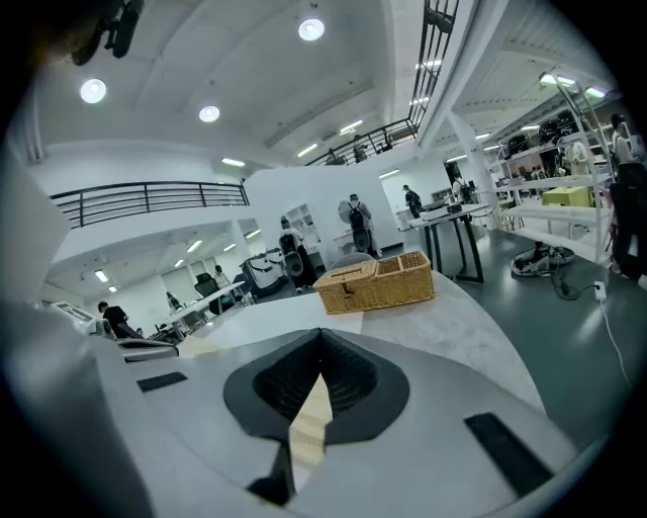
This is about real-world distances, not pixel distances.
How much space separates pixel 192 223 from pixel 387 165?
234.89 inches

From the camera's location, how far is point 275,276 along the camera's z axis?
13.256 feet

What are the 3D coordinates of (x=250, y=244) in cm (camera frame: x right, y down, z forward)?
(-373.8, -57.1, 733.9)

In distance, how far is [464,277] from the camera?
1.347 meters

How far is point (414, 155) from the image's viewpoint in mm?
4088

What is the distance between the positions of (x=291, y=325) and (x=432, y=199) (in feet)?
21.716

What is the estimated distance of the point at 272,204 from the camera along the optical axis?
4.398 meters

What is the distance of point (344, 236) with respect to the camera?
3.584 meters

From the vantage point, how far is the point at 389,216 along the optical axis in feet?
11.439

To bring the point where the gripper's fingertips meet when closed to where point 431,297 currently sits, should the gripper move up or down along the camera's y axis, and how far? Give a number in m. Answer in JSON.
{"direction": "down", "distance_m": 0.049}

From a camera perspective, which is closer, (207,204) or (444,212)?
(444,212)

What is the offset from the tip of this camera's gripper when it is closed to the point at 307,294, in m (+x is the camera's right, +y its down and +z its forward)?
(-0.063, 0.125, 0.567)

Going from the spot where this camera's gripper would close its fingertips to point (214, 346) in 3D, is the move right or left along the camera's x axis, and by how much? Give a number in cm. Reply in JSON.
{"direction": "left", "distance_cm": 41.0}

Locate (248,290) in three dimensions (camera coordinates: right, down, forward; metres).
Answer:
(-1.681, 0.792, 3.162)

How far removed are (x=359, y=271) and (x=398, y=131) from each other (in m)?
6.249

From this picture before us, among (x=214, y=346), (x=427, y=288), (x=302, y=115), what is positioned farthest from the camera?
(x=302, y=115)

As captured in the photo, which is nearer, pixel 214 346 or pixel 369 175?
pixel 214 346

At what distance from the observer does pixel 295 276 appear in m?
2.785

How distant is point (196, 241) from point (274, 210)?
9.327ft

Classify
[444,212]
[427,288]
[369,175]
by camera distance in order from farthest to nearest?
1. [369,175]
2. [444,212]
3. [427,288]

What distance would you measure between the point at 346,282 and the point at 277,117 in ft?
24.230

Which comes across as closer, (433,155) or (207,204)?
(207,204)

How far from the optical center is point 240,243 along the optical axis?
418.3cm

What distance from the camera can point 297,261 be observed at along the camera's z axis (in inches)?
106.11

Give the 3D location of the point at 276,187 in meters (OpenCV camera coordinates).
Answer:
(-1.395, -2.021, 4.215)

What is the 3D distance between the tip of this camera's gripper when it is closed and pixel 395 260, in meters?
0.400

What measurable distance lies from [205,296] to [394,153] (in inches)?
254.97
